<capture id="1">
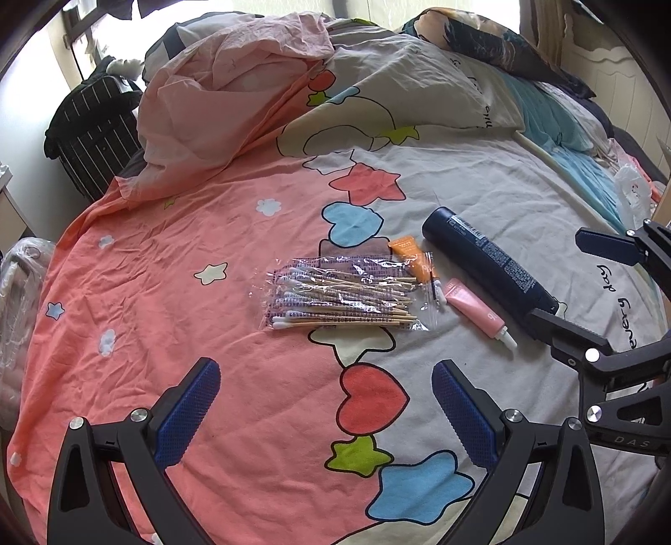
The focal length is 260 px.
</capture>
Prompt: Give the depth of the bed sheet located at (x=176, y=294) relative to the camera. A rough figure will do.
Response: About 0.22 m.

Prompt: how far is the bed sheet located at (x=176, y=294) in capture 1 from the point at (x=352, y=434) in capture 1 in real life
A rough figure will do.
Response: Looks like 0.20 m.

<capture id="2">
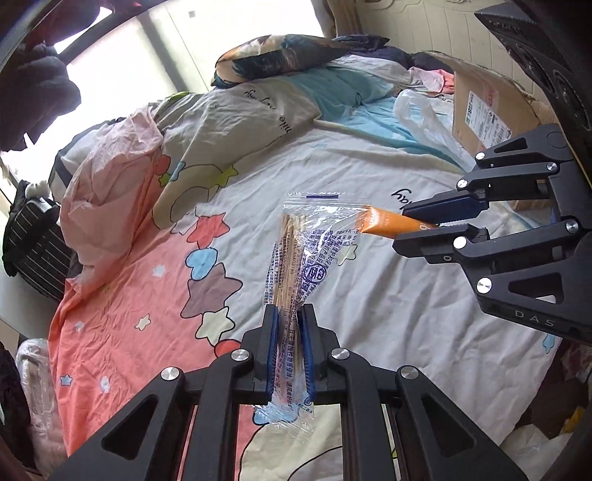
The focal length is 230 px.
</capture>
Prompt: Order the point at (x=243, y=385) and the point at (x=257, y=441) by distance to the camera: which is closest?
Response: The point at (x=243, y=385) sits closer.

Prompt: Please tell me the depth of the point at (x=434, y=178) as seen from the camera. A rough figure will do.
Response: Estimated at 0.29 m.

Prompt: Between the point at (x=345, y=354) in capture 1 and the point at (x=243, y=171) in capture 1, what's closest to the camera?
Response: Looks like the point at (x=345, y=354) in capture 1.

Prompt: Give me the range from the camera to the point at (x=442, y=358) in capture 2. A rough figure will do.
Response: Looks like 0.16 m.

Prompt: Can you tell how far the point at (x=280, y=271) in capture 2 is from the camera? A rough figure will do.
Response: I'd say 0.13 m.

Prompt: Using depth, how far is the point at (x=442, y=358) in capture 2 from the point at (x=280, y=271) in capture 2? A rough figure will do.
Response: It comes to 0.18 m.

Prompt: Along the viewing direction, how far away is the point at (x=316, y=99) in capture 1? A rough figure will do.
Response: The point at (x=316, y=99) in capture 1 sits about 0.32 m away.

